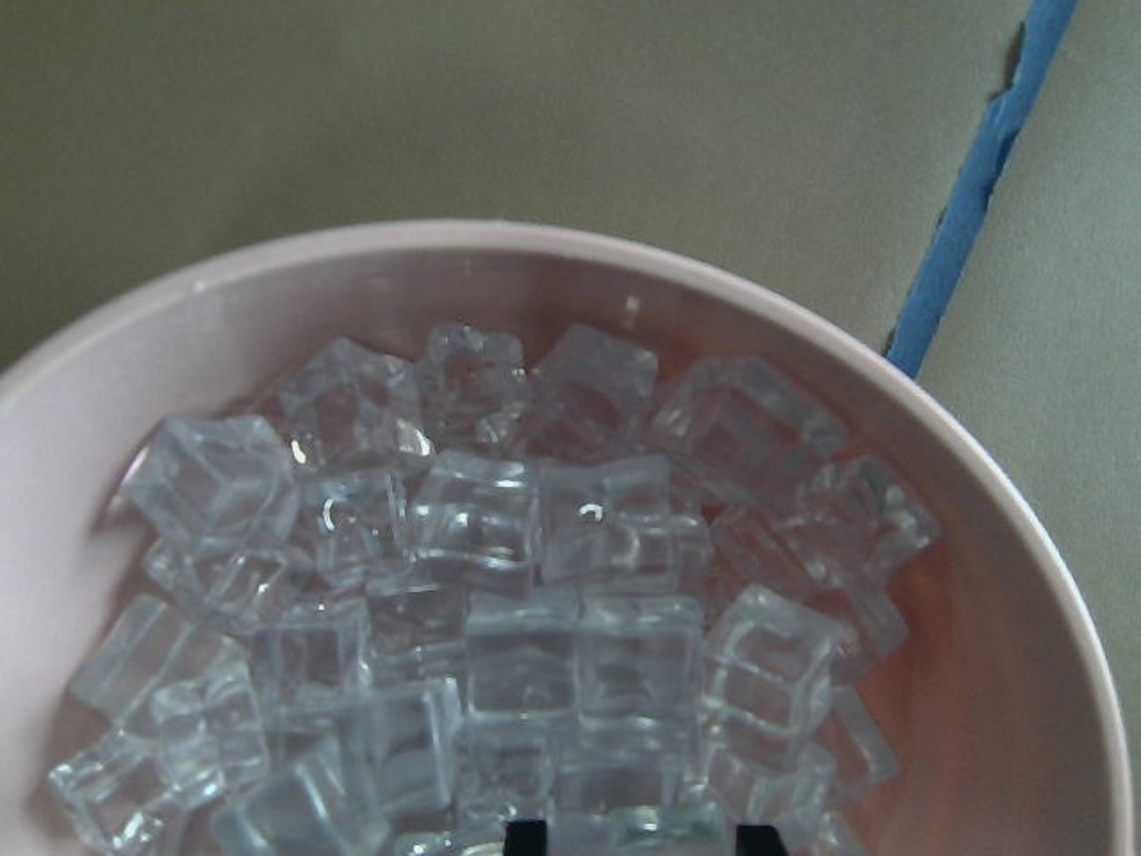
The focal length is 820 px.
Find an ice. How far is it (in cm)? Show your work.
Pixel: (211, 480)
Edges: (123, 486), (293, 482)
Apparent size = √((293 − 123)² + (486 − 482)²) = 170 px
True size ≈ 3.1 cm
Distance = focal length × true size / apparent size = 820 × 3.1 / 170 = 15.0 cm
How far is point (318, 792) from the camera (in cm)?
15.9
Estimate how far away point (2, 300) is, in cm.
20.7
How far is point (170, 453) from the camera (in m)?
0.15
